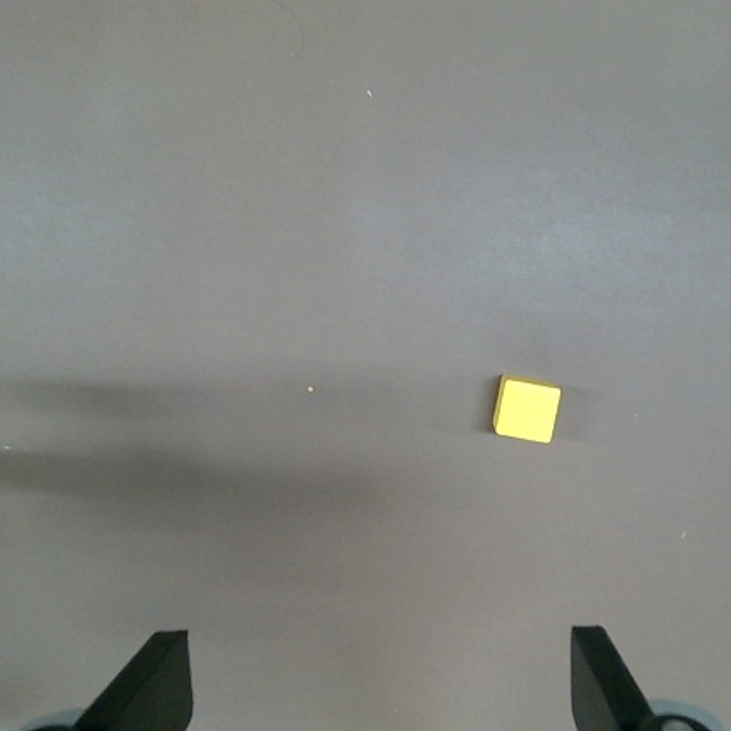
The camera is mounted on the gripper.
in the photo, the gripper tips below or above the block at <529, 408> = below
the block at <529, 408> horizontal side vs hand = right
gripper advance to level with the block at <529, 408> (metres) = 0.412
